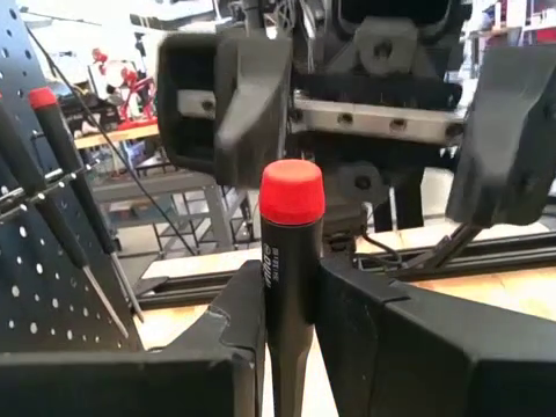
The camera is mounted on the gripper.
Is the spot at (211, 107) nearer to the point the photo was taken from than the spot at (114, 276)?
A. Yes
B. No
A. Yes
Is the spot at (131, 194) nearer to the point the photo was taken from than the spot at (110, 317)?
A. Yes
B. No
B. No
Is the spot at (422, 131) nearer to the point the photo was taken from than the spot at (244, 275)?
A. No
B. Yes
A. No
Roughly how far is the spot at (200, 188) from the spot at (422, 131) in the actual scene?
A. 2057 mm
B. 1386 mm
A. 2057 mm
